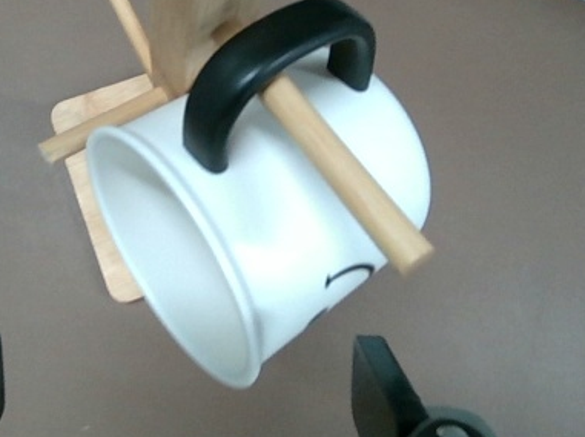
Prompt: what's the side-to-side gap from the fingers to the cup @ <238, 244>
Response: Right by 17 millimeters

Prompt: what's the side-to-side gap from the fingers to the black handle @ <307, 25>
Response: Right by 34 millimeters

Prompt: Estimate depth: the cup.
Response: Around 161 millimeters

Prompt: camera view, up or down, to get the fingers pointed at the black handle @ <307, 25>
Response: Up

